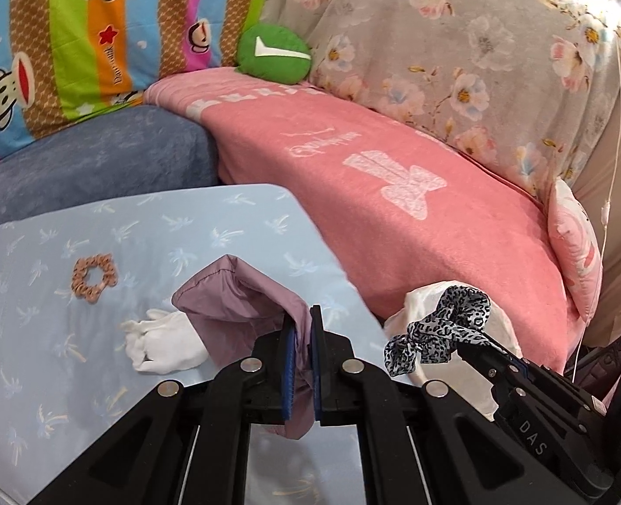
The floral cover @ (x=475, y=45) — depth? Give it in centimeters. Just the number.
59.5
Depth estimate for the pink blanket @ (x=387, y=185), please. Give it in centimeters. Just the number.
52.9
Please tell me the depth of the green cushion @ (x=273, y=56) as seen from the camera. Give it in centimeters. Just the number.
94.2
